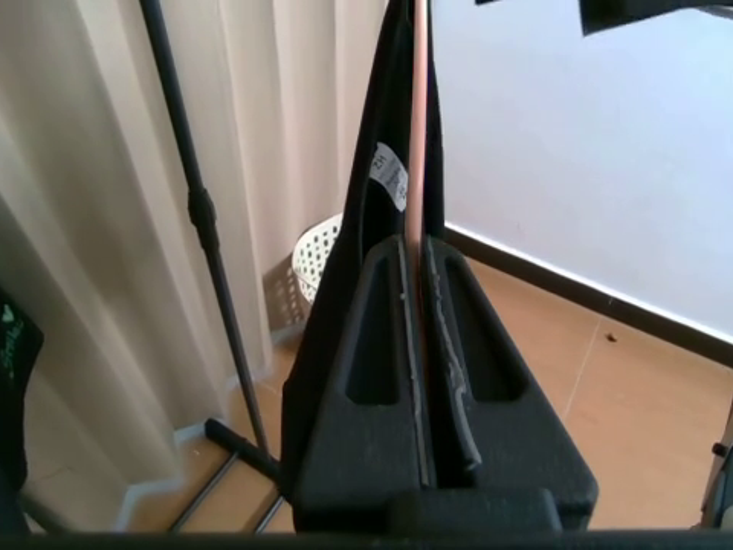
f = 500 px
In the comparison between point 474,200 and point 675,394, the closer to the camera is point 675,394.
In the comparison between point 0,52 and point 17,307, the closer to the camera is point 0,52.
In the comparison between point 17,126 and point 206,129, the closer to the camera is point 17,126.
